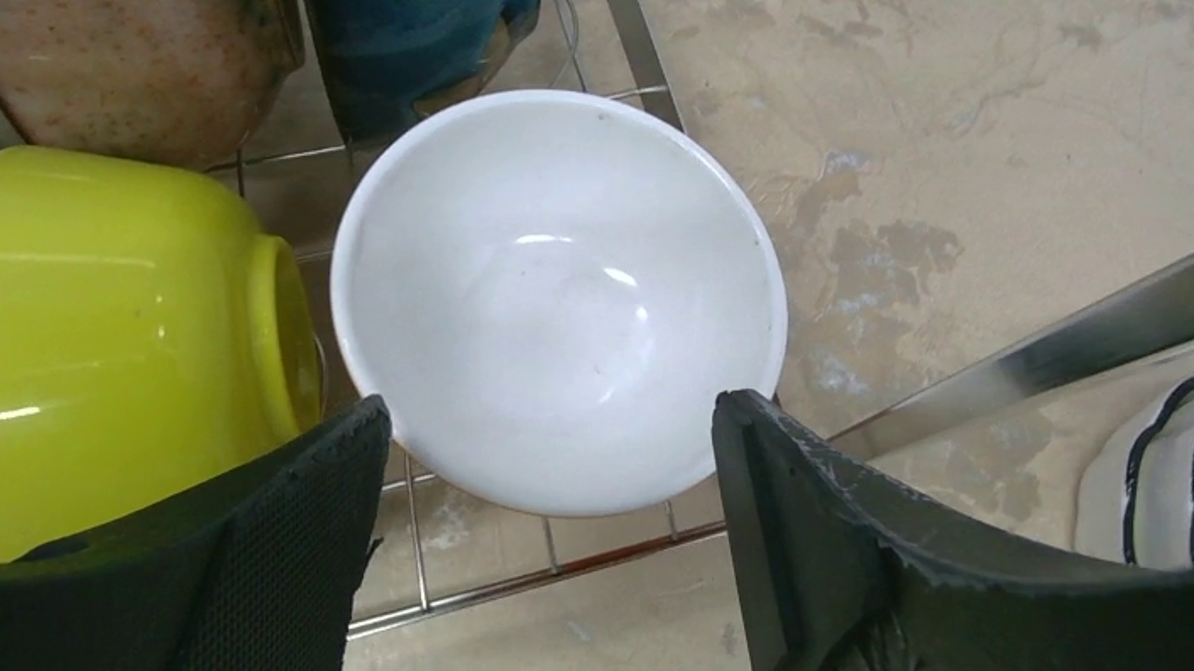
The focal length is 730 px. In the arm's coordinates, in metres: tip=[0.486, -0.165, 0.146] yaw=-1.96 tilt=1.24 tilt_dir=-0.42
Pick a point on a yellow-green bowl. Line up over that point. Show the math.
Yellow-green bowl: pixel (124, 370)
Going straight down, the gripper lands at: (556, 447)
Offset right in the picture ≈ -0.086 m
Offset up in the picture ≈ 0.005 m
Picture right, in the arm's axes = (cos(yaw), sin(yaw)) = (cos(-1.96), sin(-1.96)) = (-0.379, -0.925)
Picture up, in the arm's axes = (-sin(yaw), cos(yaw)) = (0.925, -0.379)
Move = offset right × picture right + offset up × picture up = -0.086 × (-0.379, -0.925) + 0.005 × (0.925, -0.379) = (0.037, 0.078) m
New position = tip + move = (0.486, -0.165) + (0.037, 0.078) = (0.523, -0.087) m
Distance to move = √(0.037² + 0.078²) = 0.086 m
Lined up before the move (within 0.02 m)? 0.086 ≥ 0.02, so no
